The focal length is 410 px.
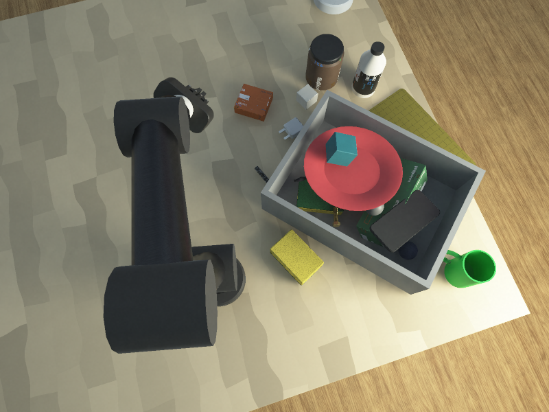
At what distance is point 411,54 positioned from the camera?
2257 mm

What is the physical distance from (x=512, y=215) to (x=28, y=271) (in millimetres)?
1992

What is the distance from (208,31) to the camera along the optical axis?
1171 millimetres

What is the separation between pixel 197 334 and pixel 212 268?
0.275 feet

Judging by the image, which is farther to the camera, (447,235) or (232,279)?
(447,235)

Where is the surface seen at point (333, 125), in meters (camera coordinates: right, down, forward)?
(0.154, -0.209, 1.075)

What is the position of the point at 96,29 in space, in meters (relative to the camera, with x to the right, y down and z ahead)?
(-0.503, -0.499, 1.172)

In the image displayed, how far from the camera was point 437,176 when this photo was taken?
3.335 feet

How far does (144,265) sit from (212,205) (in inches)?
22.74

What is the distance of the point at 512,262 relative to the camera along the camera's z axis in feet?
6.284

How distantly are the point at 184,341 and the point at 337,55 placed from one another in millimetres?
806

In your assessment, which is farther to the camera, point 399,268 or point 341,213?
point 341,213

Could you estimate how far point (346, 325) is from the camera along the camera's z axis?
0.932 m

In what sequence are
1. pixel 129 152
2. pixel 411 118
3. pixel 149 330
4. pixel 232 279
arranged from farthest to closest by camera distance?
pixel 411 118
pixel 232 279
pixel 129 152
pixel 149 330

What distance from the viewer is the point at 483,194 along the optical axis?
79.34 inches

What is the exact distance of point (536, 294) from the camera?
187.2cm

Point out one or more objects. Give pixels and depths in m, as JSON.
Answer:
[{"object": "sponge", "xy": [296, 257], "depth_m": 0.938}, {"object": "plate", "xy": [359, 176], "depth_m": 0.940}, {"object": "plug", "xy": [291, 128], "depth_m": 1.054}, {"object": "bottle", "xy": [369, 71], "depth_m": 0.999}]

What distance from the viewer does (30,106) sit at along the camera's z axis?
109.7 centimetres
